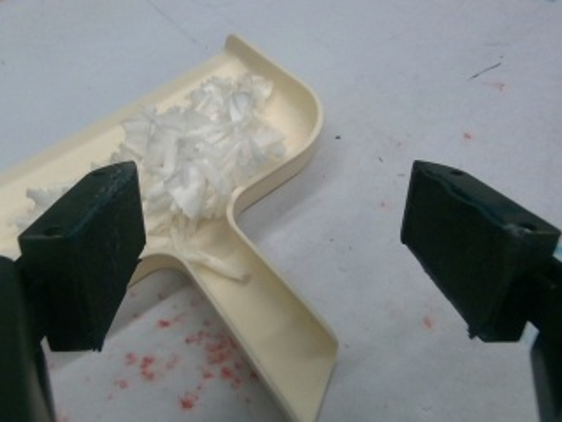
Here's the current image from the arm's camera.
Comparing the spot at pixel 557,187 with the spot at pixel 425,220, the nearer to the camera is the spot at pixel 425,220.
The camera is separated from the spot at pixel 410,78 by 8.6 in.
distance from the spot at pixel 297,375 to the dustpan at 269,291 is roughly 1.3 in
